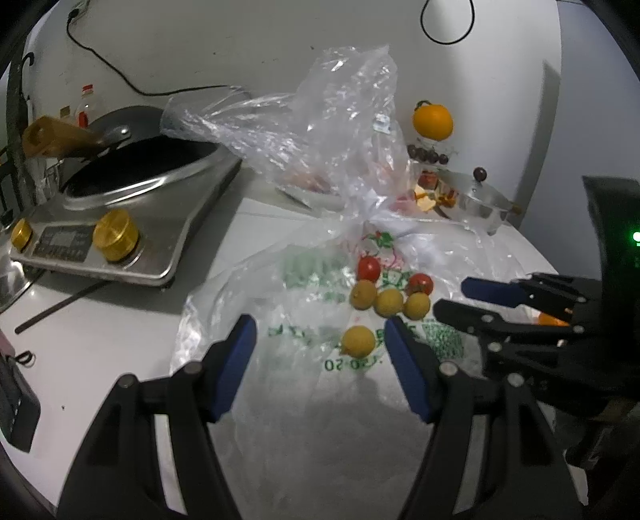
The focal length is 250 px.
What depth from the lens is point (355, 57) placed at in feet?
0.69

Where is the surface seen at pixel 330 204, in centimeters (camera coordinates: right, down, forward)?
(1.8, -7.6, 34.1)

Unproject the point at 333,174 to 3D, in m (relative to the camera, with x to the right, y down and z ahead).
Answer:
(0.020, -0.111, 0.309)

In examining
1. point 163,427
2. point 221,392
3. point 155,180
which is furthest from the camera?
point 155,180

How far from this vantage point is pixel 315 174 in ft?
1.06

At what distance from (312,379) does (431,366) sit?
0.369ft

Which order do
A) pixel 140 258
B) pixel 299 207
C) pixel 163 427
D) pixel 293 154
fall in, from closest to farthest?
pixel 163 427 → pixel 140 258 → pixel 293 154 → pixel 299 207

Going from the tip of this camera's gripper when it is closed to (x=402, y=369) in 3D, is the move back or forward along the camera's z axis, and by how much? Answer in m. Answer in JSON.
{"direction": "back", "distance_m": 0.048}

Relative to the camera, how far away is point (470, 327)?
0.13 m

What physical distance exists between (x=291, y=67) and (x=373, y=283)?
1.668 ft

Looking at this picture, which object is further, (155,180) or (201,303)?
(155,180)

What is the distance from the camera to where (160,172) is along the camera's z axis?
0.23 m

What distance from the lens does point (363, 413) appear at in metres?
0.14

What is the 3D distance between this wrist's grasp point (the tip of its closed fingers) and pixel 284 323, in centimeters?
7.9

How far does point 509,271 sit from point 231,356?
0.29 metres

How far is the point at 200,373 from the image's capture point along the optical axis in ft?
0.23

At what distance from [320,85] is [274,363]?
0.28 m

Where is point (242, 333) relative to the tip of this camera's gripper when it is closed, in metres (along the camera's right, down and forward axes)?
(-0.033, -0.002, -0.030)

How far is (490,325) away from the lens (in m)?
0.11

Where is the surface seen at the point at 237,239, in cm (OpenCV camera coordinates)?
(-10.1, -2.4, 29.4)

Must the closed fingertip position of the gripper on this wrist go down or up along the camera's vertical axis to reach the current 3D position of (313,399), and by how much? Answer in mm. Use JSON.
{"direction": "down", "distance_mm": 63}

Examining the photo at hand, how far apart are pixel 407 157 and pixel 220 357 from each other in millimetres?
373

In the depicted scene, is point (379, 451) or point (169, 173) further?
point (169, 173)

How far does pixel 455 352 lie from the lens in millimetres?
189

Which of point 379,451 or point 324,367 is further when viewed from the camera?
point 324,367

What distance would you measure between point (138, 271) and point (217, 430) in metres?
0.12

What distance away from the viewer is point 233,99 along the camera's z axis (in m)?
0.35
